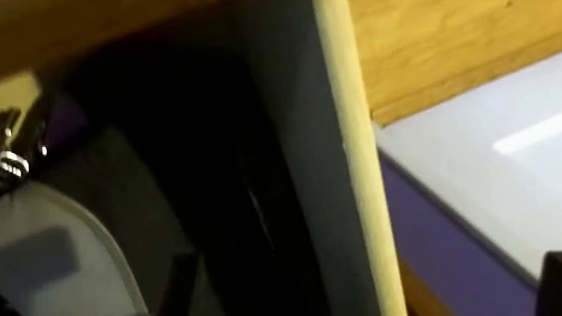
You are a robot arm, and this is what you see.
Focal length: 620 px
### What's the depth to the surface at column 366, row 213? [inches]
Close to 10.4 inches.

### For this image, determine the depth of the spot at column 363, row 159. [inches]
Approximately 9.9 inches.

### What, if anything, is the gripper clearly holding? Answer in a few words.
Nothing that can be seen

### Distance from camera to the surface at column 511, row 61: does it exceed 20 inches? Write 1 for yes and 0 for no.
1

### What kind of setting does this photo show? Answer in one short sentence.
It looks like a close view of wooden furniture, with a dark space beside a panel.

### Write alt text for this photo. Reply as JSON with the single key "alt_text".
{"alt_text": "Tilted, blurry close-up of a pale-edged panel between a dark space and a white surface, with wood along the top."}

